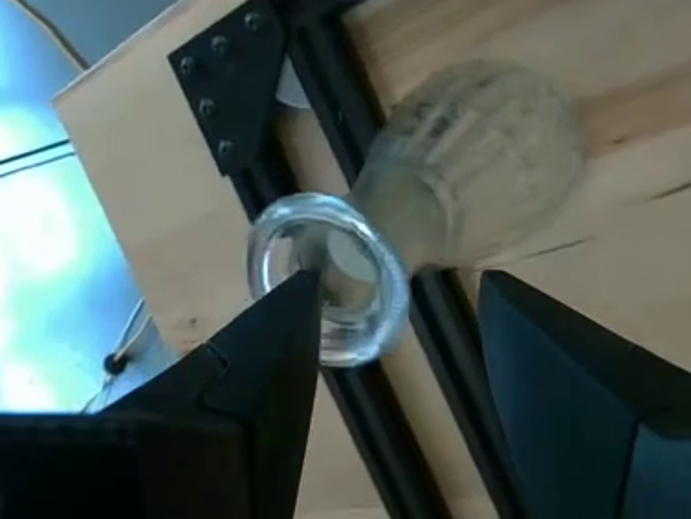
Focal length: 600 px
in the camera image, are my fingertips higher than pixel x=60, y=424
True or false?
True.
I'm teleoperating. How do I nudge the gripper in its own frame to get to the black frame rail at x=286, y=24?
3.8 centimetres left, 3.8 centimetres up, 15.2 centimetres forward.
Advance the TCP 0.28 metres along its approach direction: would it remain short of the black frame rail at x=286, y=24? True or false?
False.
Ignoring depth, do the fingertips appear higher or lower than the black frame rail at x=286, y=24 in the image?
Lower.
